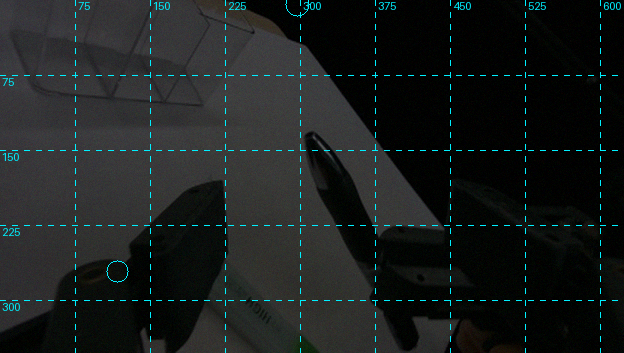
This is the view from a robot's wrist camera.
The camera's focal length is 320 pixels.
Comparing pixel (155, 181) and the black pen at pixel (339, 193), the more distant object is pixel (155, 181).
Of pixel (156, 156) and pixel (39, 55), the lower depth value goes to pixel (39, 55).
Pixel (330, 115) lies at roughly 49 cm from the camera.
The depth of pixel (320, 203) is 33 cm.
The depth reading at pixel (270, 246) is 25 cm.
